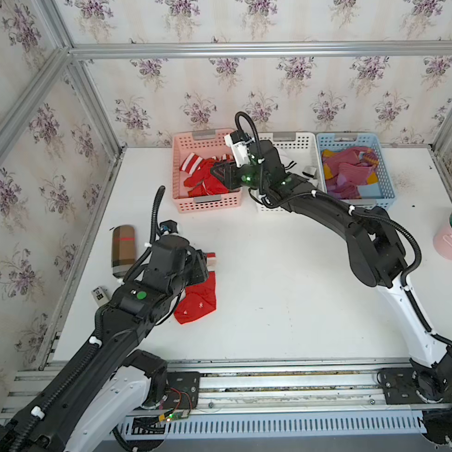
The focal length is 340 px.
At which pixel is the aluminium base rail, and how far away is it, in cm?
(267, 384), 75.6 cm
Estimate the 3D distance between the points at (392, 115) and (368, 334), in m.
0.72
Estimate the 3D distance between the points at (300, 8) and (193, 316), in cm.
85.0
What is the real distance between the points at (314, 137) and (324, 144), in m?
0.05
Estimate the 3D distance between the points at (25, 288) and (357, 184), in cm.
93.2
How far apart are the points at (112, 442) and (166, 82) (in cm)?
91.3
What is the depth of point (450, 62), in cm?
102.6
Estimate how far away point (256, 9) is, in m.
0.92
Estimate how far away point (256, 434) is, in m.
0.70
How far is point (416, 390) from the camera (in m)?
0.74
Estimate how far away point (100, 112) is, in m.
1.10
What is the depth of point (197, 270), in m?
0.72
